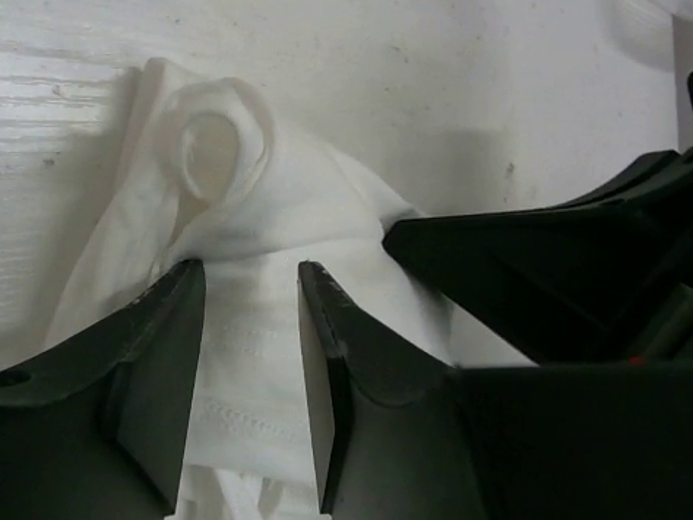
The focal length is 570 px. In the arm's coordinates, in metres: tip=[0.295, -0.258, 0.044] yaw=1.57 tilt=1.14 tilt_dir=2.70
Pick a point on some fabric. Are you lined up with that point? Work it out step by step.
Fabric: at (225, 184)
Going straight down, the gripper lands at: (234, 274)
Offset right in the picture: about -0.015 m
Offset up in the picture: about 0.021 m
Picture right, in the arm's axes = (cos(yaw), sin(yaw)) = (cos(1.57), sin(1.57)) = (0.001, 1.000)
Picture up, in the arm's axes = (-sin(yaw), cos(yaw)) = (-1.000, 0.001)
Move = offset right * picture right + offset up * picture up = -0.015 * (0.001, 1.000) + 0.021 * (-1.000, 0.001) = (-0.021, -0.015) m
New position = tip + move = (0.295, -0.258) + (-0.021, -0.015) = (0.274, -0.273) m
Length of the move = sqrt((-0.021)^2 + (-0.015)^2) = 0.026 m
Lined up (within 0.02 m)? 0.026 >= 0.02, so no
